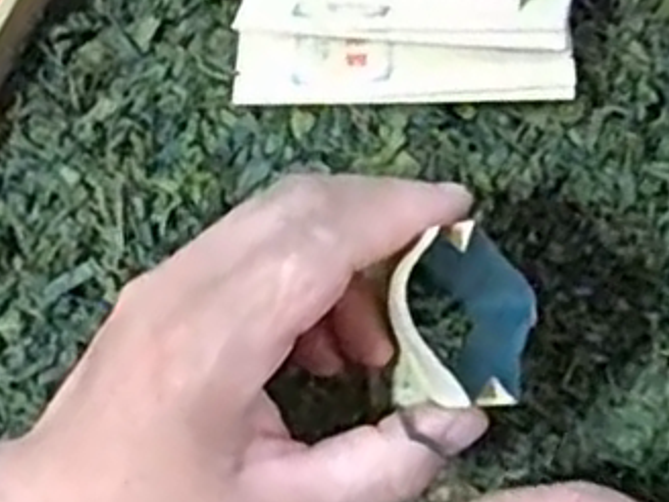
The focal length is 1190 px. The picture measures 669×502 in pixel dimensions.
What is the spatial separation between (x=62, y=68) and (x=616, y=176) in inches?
7.64

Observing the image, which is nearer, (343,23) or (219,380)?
(219,380)

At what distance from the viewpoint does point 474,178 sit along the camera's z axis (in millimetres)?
399

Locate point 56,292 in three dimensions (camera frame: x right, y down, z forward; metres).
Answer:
(-0.089, 0.013, 0.380)

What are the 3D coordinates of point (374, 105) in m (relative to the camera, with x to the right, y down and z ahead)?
(0.013, -0.047, 0.387)

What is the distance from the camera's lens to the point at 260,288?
0.964ft

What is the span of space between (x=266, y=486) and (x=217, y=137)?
0.414ft

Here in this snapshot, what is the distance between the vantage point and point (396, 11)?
15.24 inches

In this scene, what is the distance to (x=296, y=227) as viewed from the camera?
302 millimetres

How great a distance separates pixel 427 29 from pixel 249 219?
0.359 ft

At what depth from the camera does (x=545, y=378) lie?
429 millimetres

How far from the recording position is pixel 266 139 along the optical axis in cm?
38.5

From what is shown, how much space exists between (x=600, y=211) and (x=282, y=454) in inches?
6.28

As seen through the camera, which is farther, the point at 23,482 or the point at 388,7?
the point at 388,7

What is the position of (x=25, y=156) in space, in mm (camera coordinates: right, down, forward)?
(-103, -32, 394)

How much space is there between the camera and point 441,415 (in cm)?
31.8

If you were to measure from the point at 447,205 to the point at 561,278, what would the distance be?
0.389ft

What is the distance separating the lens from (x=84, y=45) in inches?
16.12

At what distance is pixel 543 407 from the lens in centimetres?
43.0

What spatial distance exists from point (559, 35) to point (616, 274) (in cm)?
9.5
